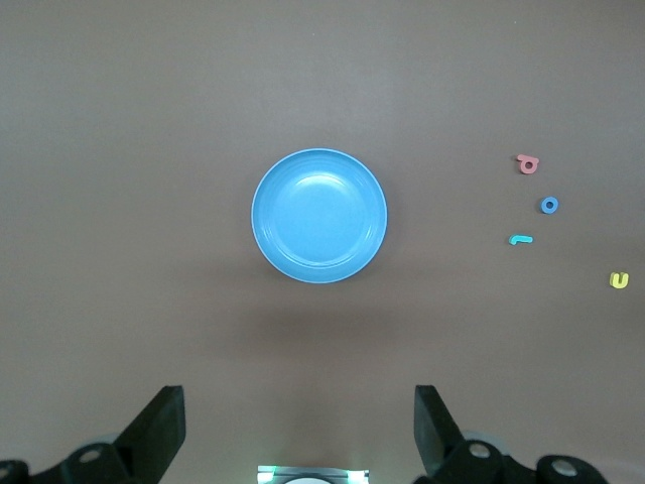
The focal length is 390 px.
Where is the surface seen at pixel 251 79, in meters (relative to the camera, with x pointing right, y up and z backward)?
(-0.106, 0.240, -0.558)

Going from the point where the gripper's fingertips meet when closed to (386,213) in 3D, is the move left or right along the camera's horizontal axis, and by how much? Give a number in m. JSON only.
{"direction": "right", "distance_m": 0.098}

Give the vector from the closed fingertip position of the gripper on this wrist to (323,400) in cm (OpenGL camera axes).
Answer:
(0.6, -19.6, -48.7)

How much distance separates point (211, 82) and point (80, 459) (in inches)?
21.74

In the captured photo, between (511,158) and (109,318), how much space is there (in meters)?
0.674

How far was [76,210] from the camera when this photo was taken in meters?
0.595

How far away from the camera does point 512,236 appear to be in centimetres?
59.6

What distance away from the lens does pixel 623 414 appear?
0.653 m

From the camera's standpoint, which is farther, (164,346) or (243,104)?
(164,346)

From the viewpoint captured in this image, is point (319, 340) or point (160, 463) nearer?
point (160, 463)

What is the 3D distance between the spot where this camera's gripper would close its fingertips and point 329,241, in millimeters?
435

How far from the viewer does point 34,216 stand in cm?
59.7

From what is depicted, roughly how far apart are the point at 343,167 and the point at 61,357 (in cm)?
55.4

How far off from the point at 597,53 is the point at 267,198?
51.1cm

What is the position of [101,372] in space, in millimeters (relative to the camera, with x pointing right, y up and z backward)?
(-374, -210, -645)

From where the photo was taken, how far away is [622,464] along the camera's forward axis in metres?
0.670

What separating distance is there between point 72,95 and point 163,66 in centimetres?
14.3

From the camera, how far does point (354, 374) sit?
0.642 meters

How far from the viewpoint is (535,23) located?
1.775ft

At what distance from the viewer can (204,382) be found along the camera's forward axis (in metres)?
0.647

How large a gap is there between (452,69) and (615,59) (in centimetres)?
23.0

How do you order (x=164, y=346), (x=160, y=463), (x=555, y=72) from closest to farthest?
1. (x=160, y=463)
2. (x=555, y=72)
3. (x=164, y=346)

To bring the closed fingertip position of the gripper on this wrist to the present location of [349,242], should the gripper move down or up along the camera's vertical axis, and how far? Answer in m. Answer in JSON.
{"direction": "up", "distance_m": 0.068}

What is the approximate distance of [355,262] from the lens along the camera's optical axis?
23.08 inches

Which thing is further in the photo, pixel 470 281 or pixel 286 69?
pixel 470 281

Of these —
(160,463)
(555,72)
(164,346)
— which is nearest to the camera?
(160,463)

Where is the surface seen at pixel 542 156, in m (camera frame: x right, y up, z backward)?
(0.322, 0.133, -0.575)
